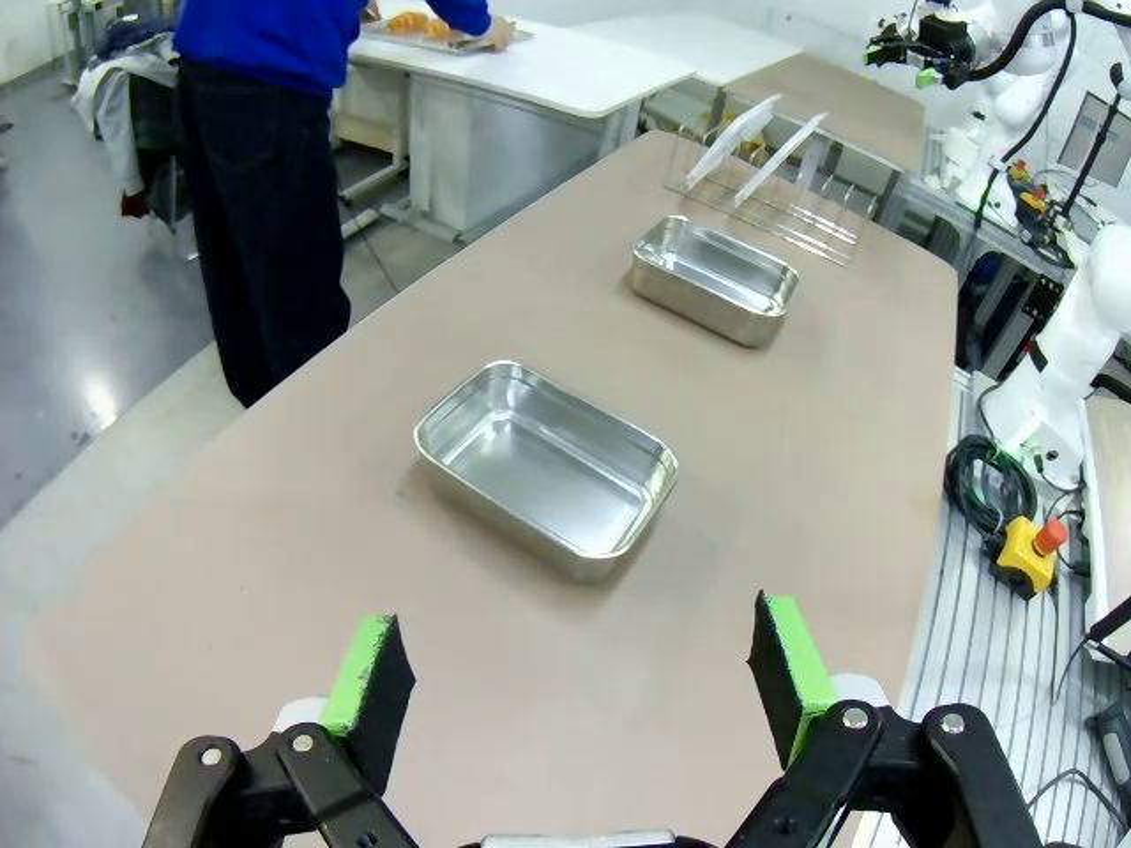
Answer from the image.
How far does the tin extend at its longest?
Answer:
19.0 cm.
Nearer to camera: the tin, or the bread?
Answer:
The tin.
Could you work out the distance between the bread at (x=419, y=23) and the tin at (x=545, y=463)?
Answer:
143.7 cm.
